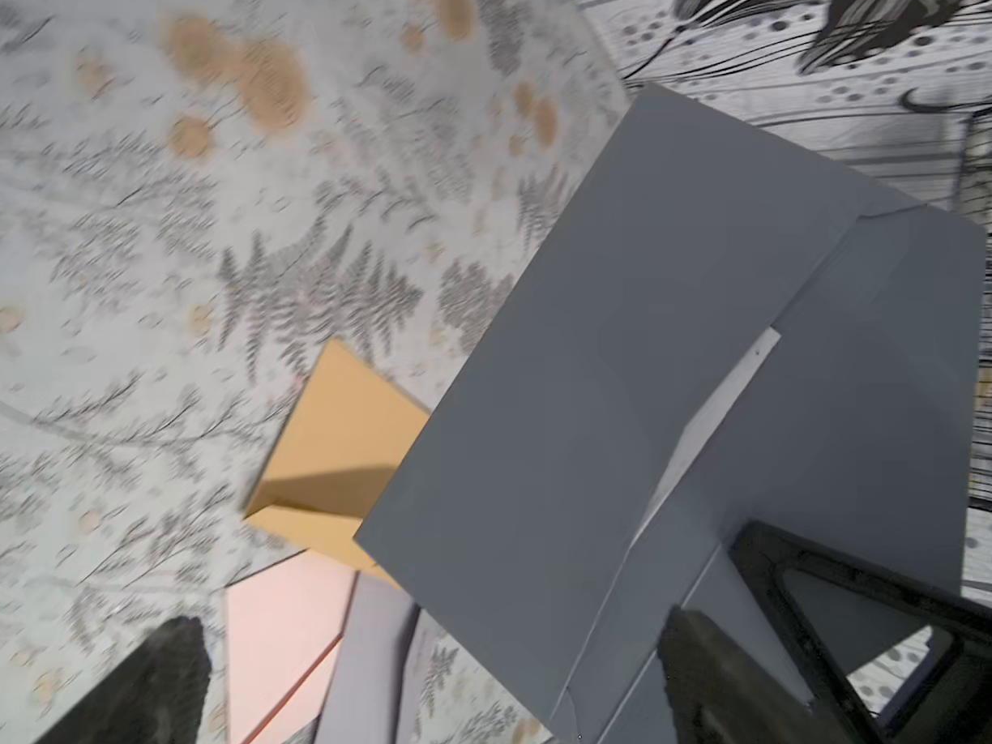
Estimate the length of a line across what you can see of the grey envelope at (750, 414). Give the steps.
True span ≈ 21.5 cm
Opposite edges: (549, 727), (895, 191)
Span in pixels = √((895 − 549)² + (727 − 191)²) = 638 px
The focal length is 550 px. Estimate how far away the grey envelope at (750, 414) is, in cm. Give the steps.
Depth = focal length × true span ÷ span in pixels = 550 × 21.5 ÷ 638 = 18.5 cm
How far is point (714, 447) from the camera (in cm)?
19.1
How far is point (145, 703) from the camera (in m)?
0.075
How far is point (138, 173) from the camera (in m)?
0.245
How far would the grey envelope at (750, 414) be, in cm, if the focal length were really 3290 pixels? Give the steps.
Depth = focal length × true span ÷ span in pixels = 3290 × 21.5 ÷ 638 = 110.9 cm
